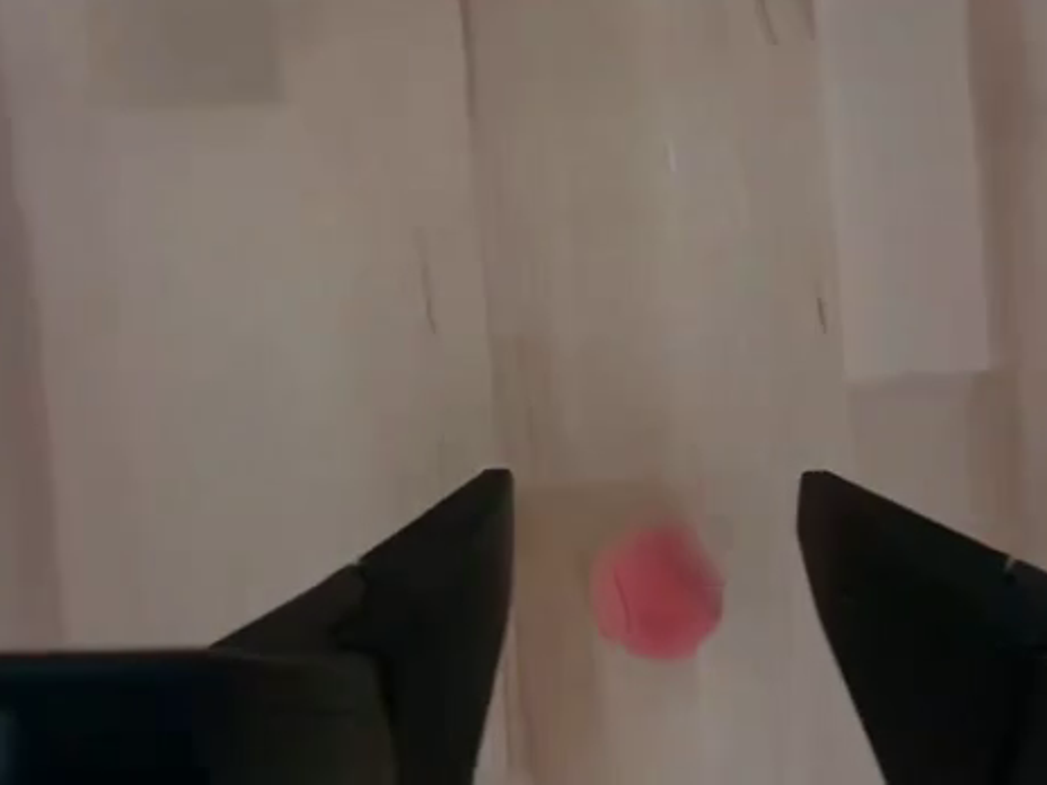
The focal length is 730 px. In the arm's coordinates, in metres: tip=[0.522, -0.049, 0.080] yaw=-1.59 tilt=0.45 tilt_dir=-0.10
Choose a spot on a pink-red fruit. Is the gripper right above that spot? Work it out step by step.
Pink-red fruit: at (655, 594)
Going straight down, the gripper lands at: (625, 491)
Error right in the picture: about 0.006 m
Error up in the picture: about -0.023 m
Picture right, in the arm's axes = (cos(yaw), sin(yaw)) = (cos(-1.59), sin(-1.59)) = (-0.019, -1.000)
Picture up, in the arm's axes = (-sin(yaw), cos(yaw)) = (1.000, -0.019)
Move = error right * picture right + error up * picture up = 0.006 * (-0.019, -1.000) + (-0.023) * (1.000, -0.019) = (-0.023, -0.006) m
Target = tip + move = (0.522, -0.049) + (-0.023, -0.006) = (0.499, -0.055) m
Length of the move = sqrt((-0.023)^2 + (-0.006)^2) = 0.024 m
Lined up (within 0.02 m)? 0.024 >= 0.02, so no
